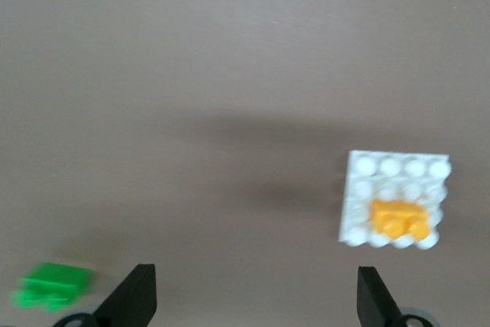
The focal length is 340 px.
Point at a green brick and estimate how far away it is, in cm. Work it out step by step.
Location: (51, 287)
Edges: (49, 310), (56, 263)
Size in the image = sqrt((56 - 49)**2 + (310 - 263)**2) = 48 px
True size ~ 6.2 cm
Depth = focal length * true size / size in the image = 340 * 6.2 / 48 = 43.9 cm
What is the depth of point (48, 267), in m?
0.46
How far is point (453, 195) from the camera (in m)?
0.47
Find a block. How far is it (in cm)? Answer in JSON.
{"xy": [399, 219], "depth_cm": 41.6}
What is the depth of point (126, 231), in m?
0.46
